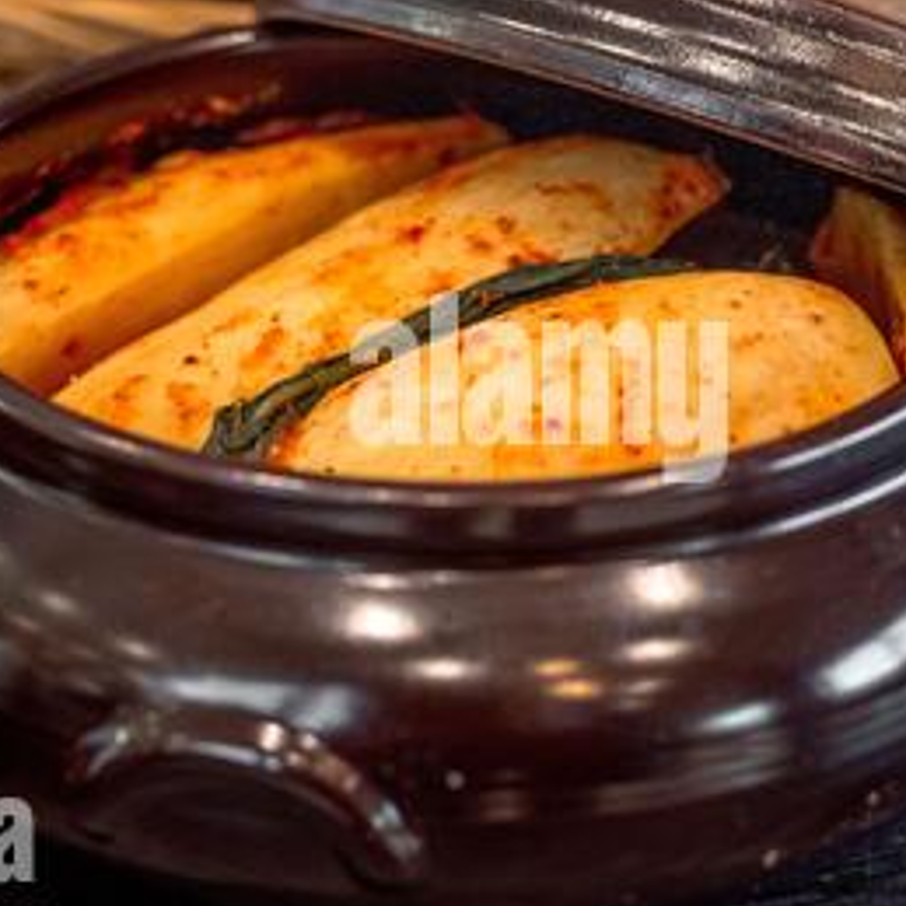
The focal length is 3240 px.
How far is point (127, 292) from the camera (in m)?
0.623
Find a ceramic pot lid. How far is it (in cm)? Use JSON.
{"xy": [816, 92], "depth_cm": 56.6}
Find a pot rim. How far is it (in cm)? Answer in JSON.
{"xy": [376, 498], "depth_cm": 49.8}
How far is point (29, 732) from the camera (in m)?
0.520
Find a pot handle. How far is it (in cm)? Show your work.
Pixel: (264, 767)
Edges: (99, 725), (421, 837)
Size in pixels = √((421 − 99)² + (837 − 725)²) = 341 px
True size ≈ 5.3 cm
Distance from the camera = focal length × true size ÷ size in pixels = 3240 × 5.3 ÷ 341 = 50.4 cm
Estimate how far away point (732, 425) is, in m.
0.561
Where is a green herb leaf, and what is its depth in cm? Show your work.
Pixel: (470, 309)
Edges: (201, 449), (687, 264)
Size in pixels = √((687 − 201)² + (449 − 264)²) = 520 px
True size ≈ 9.3 cm
Distance from the camera = focal length × true size ÷ size in pixels = 3240 × 9.3 ÷ 520 = 57.9 cm
